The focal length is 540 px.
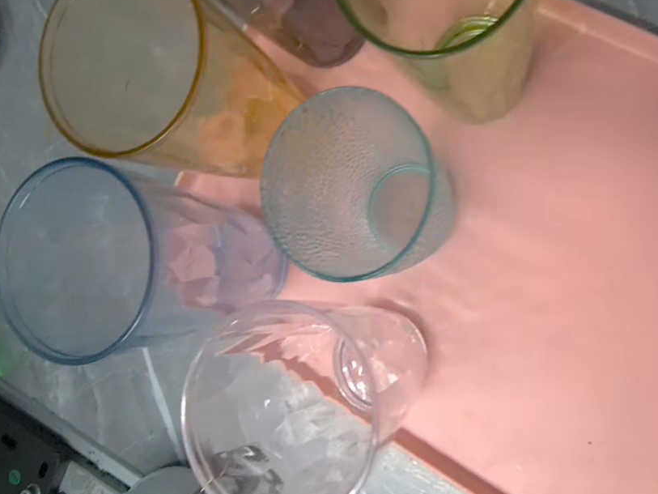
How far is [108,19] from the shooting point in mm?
254

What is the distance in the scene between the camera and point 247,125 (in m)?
0.276

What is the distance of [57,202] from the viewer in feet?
0.845

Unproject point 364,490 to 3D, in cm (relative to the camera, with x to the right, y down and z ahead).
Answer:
(2.6, 14.5, 34.6)

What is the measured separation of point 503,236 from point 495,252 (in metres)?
0.010

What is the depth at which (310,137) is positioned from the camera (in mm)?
239

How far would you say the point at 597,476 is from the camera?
292mm

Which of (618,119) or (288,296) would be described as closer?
(618,119)

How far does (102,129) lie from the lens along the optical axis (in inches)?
9.89

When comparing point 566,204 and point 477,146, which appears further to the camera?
point 477,146

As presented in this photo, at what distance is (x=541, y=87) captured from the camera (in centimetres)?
31.2

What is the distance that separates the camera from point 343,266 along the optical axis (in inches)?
9.01

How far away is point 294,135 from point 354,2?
0.056 m

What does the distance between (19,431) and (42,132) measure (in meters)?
0.207

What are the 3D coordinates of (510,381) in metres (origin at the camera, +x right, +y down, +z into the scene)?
(0.111, 0.075, 0.312)

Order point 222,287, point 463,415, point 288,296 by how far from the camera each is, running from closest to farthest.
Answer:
1. point 222,287
2. point 463,415
3. point 288,296

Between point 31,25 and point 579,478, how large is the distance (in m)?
0.494

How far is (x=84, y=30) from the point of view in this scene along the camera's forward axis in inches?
10.00

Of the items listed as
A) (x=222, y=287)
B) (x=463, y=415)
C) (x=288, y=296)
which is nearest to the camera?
(x=222, y=287)

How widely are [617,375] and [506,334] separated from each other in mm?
66

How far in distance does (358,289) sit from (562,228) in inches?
5.16

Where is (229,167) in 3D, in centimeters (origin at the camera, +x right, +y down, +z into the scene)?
(-4.8, -3.9, 29.7)
